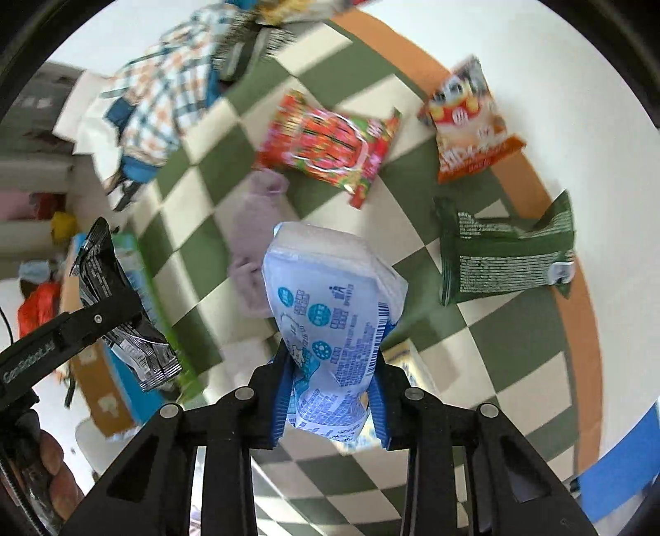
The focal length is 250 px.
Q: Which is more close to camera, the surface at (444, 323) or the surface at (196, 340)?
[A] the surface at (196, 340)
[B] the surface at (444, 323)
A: [B] the surface at (444, 323)
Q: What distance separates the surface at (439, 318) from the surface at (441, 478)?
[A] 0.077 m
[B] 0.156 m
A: [B] 0.156 m
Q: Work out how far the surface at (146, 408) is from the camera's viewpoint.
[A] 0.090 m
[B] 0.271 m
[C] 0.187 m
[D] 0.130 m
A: [C] 0.187 m
